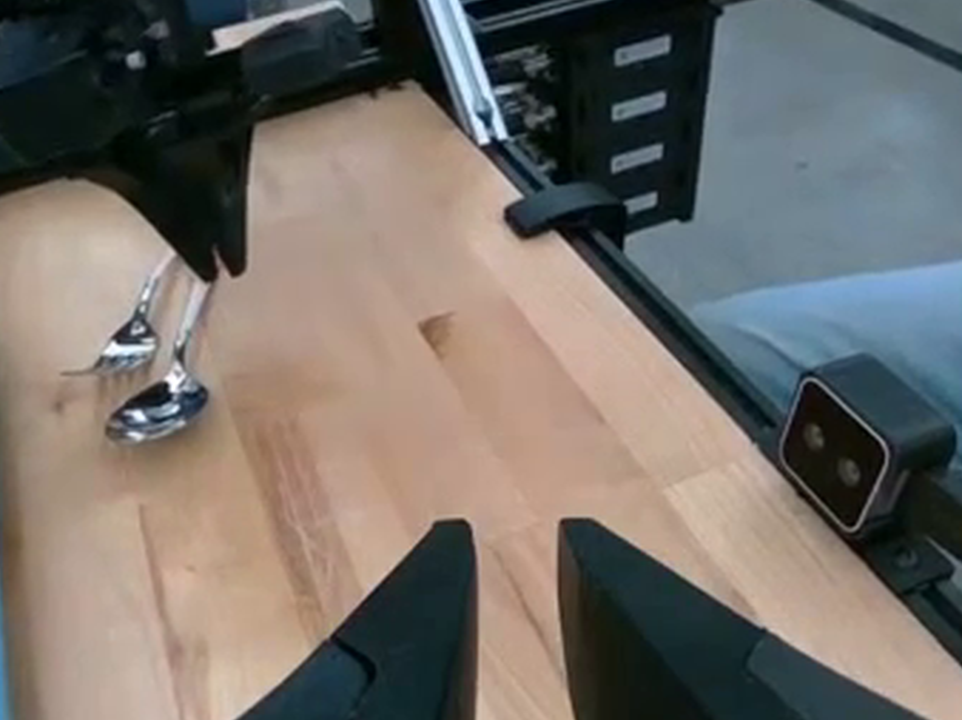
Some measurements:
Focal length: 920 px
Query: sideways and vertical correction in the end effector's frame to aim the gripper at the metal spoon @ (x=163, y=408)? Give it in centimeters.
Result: Go 12.0 cm left and 8.6 cm down.
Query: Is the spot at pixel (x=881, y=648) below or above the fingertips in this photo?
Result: In the photo, the spot at pixel (x=881, y=648) is below the fingertips.
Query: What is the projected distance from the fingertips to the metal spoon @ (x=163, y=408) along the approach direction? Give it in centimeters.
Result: 26.6 cm more.
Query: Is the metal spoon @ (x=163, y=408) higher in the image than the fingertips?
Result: Yes.
